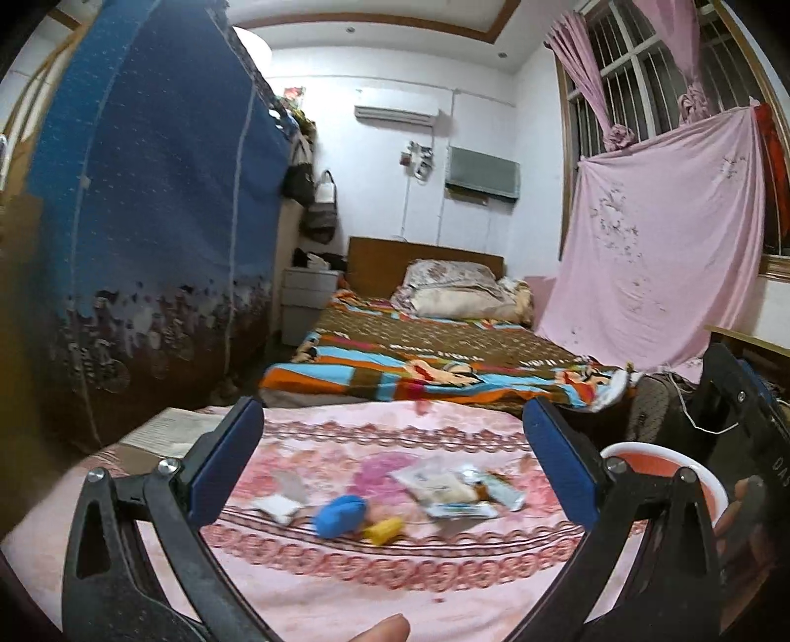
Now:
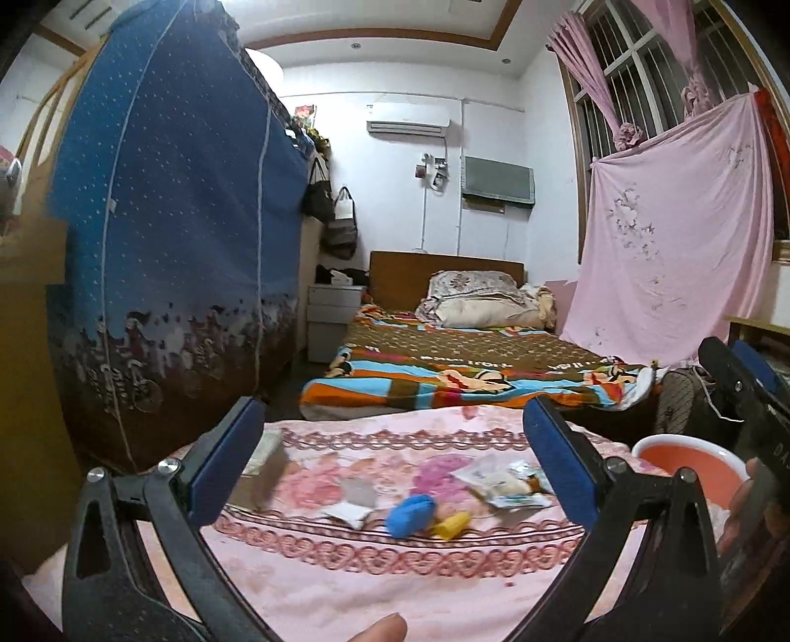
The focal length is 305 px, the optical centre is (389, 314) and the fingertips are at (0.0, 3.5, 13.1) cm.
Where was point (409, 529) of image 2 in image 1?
[337, 530]
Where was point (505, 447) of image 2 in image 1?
[455, 448]
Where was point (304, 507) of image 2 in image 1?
[239, 497]
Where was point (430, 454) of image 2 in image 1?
[374, 450]
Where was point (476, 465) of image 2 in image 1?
[421, 466]
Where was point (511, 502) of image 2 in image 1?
[451, 510]
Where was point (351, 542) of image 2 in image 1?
[277, 538]
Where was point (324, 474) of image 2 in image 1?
[264, 464]
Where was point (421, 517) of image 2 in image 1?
[351, 518]
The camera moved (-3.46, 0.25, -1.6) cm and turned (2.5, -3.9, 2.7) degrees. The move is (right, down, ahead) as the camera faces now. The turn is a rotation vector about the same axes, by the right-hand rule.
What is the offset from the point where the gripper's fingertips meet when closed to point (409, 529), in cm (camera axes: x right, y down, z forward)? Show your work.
Same point in image 1: (337, 530)
Lens distortion: too large to triangulate
Depth: about 19.1 cm
Right of the camera: about 1.5 cm
Down from the camera: about 16.5 cm
Offset = (right, down, depth) - fingertips = (1.5, 16.5, 19.1) - (0.0, 3.5, 13.1) = (1.5, 13.0, 6.0) cm
Would the fingertips close on that exact spot? no
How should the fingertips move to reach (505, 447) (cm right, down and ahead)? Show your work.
Same point in image 1: (455, 448)
Lens distortion: too large to triangulate
Depth: about 31.7 cm
Right of the camera: about 13.7 cm
Down from the camera: about 15.7 cm
Offset = (right, down, depth) - fingertips = (13.7, 15.7, 31.7) - (0.0, 3.5, 13.1) = (13.7, 12.2, 18.6) cm
Would the fingertips close on that exact spot? no
